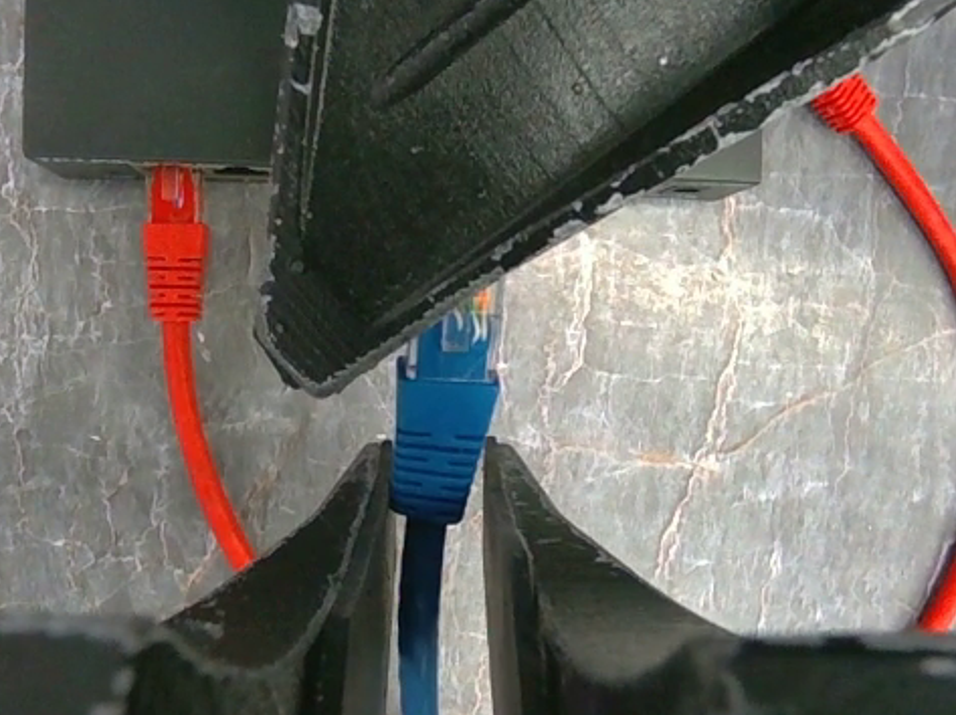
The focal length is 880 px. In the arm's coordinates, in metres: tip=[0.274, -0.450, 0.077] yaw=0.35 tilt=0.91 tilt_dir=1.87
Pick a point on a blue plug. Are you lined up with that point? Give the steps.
Blue plug: pixel (445, 398)
Spot straight below the gripper: (440, 464)
Error right in the image ≈ -0.001 m
Error up in the image ≈ 0.012 m
Image right, in the arm's axes = (cos(yaw), sin(yaw)) = (cos(0.35), sin(0.35)) = (0.939, 0.343)
Image up, in the arm's axes = (-sin(yaw), cos(yaw)) = (-0.343, 0.939)
Move = error right × image right + error up × image up = -0.001 × (0.939, 0.343) + 0.012 × (-0.343, 0.939) = (-0.005, 0.011) m
New position = tip + move = (0.274, -0.450) + (-0.005, 0.011) = (0.269, -0.439) m
Distance to move = √((-0.005)² + 0.011²) = 0.012 m
Lined up (within 0.02 m)? 0.012 < 0.02, so yes
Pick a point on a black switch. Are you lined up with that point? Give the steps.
Black switch: pixel (158, 13)
Spot straight below the gripper: (440, 464)
Error right in the image ≈ -0.057 m
Error up in the image ≈ 0.091 m
Image right, in the arm's axes = (cos(yaw), sin(yaw)) = (cos(0.35), sin(0.35)) = (0.939, 0.343)
Image up, in the arm's axes = (-sin(yaw), cos(yaw)) = (-0.343, 0.939)
Move = error right × image right + error up × image up = -0.057 × (0.939, 0.343) + 0.091 × (-0.343, 0.939) = (-0.085, 0.066) m
New position = tip + move = (0.274, -0.450) + (-0.085, 0.066) = (0.189, -0.384) m
Distance to move = √((-0.085)² + 0.066²) = 0.108 m
Lined up (within 0.02 m)? 0.108 ≥ 0.02, so no
